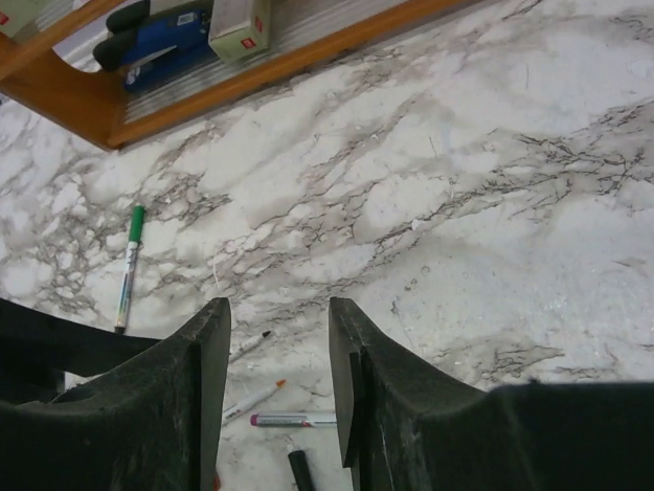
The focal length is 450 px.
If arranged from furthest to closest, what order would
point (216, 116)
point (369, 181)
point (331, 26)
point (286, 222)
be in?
1. point (216, 116)
2. point (331, 26)
3. point (286, 222)
4. point (369, 181)

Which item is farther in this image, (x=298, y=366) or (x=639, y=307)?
(x=298, y=366)

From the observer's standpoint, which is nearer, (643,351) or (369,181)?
(643,351)

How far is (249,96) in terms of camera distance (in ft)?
1.568

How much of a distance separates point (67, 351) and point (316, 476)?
192 mm

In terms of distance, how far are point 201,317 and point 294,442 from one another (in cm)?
25.6

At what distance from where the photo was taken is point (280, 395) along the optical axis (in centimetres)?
35.5

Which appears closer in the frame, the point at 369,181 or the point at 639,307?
the point at 639,307

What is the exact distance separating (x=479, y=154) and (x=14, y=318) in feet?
1.038

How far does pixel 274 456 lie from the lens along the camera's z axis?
342mm

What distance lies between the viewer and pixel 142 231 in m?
0.491

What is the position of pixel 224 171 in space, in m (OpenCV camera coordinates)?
(-0.105, -0.076, 0.460)

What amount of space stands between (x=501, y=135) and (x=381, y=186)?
96 millimetres

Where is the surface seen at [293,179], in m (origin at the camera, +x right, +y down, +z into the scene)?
(-0.031, -0.060, 0.417)

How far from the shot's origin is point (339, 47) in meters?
0.415

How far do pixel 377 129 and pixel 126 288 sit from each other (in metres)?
0.304

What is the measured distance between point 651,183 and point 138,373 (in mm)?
317

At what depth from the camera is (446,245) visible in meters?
0.333

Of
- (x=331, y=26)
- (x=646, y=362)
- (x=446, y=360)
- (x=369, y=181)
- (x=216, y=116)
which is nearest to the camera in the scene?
(x=646, y=362)

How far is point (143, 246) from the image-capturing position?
1.582 feet

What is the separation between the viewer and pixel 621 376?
26.4cm

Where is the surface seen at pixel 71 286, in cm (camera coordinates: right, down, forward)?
(-30.5, 4.9, 52.2)

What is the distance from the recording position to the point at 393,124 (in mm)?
385
